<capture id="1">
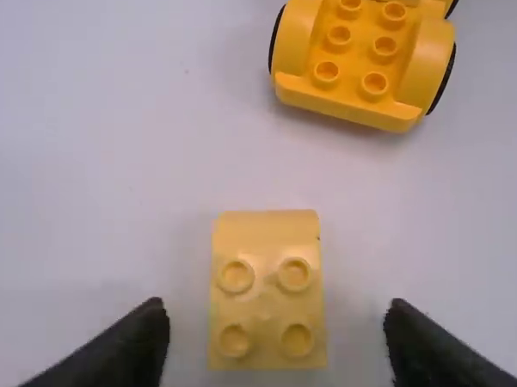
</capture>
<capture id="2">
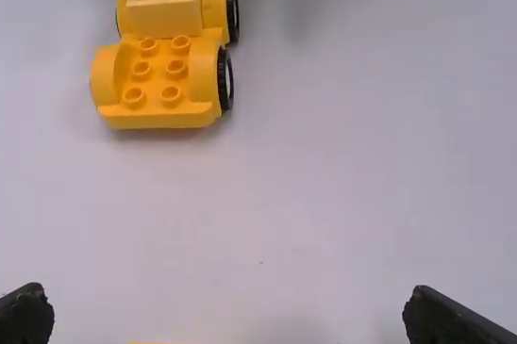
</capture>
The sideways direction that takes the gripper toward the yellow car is left.
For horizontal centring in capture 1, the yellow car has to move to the left.
